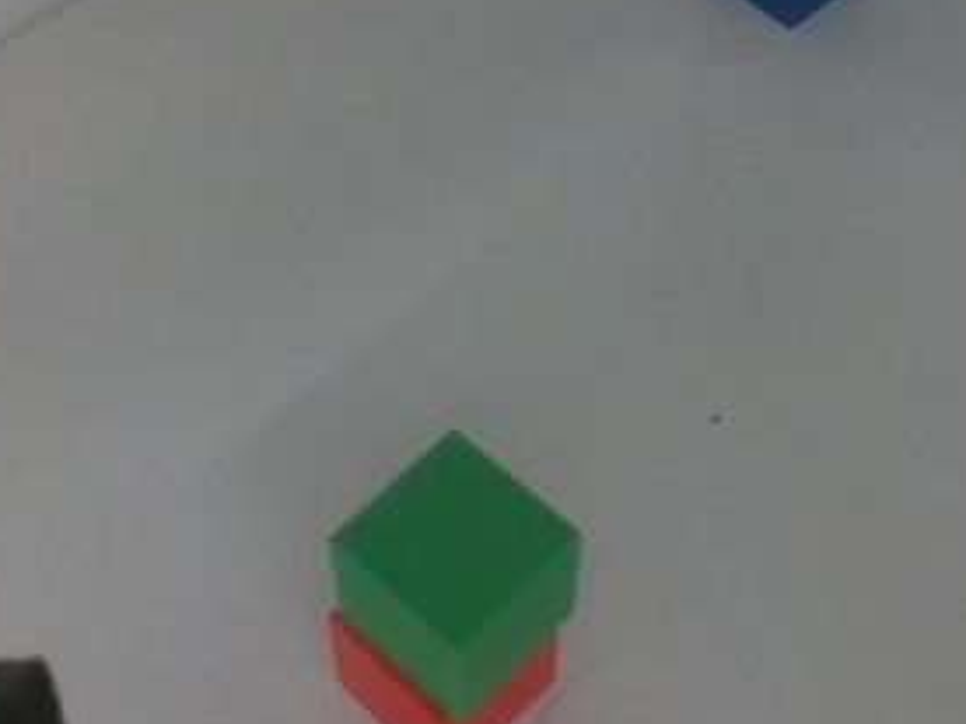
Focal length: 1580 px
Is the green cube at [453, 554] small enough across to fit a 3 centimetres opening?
No

